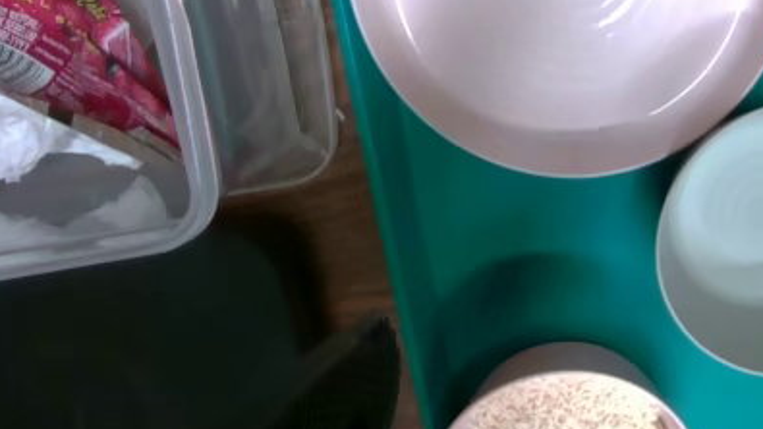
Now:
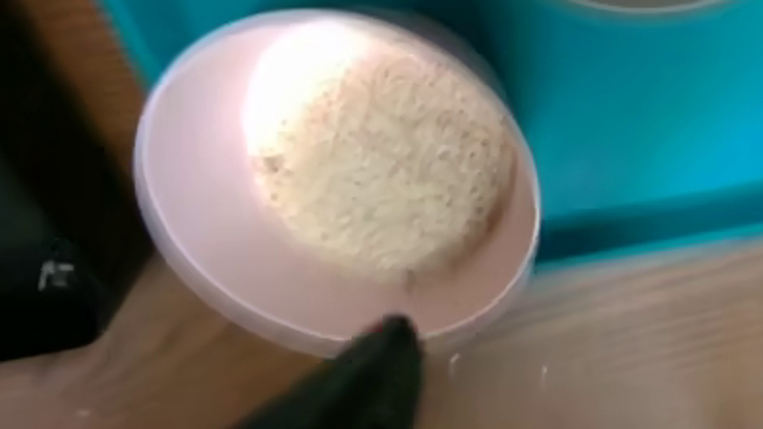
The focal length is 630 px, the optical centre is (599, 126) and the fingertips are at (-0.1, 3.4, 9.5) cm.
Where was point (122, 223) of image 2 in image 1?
out of view
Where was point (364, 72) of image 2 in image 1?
[562, 386]
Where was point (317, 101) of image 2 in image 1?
[524, 405]
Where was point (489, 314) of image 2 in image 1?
out of view
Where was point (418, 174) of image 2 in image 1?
out of view
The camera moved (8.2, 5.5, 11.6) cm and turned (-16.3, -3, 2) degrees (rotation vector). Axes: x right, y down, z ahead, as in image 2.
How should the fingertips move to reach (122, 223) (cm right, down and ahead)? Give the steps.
In image 1: out of view, so can't triangulate
Depth ≈ 23.3 cm
Right of the camera ≈ -17.9 cm
Down from the camera ≈ 3.6 cm
From the fingertips = (right, down, depth) - fingertips = (-17.9, 3.6, 23.3) - (-0.1, 3.4, 9.5) = (-17.8, 0.2, 13.8) cm
Between the fingers? no
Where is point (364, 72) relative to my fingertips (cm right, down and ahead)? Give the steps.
In image 1: (562, 386)
Lens distortion: small
Corrected for the turn = (562, 386) rotated by (16.3, 3, -2) degrees = (602, 194)
Disparity in x = 602 - 364 = 238 px
Pixels from centre = 602 - 599 = 3 px
Depth = (focal length × move right - pixels from centre × move ahead) / disparity = (630 × 8.2 - 3 × 11.6) / 238 = (5166 - 34.8) / 238 = 5131.2 / 238 = 21.6 cm
Right of the camera = (x - centre x) × depth / focal length = (364 - 599) × 21.6 / 630 = -8.1 cm
Down from the camera = (y - centre y) × depth / focal length = (72 - 126) × 21.6 / 630 = -1.9 cm
From the fingertips = (right, down, depth) - fingertips = (-8.1, -1.9, 21.6) - (-0.1, 3.4, 9.5) = (-8.0, -5.3, 12.1) cm
Between the fingers? no
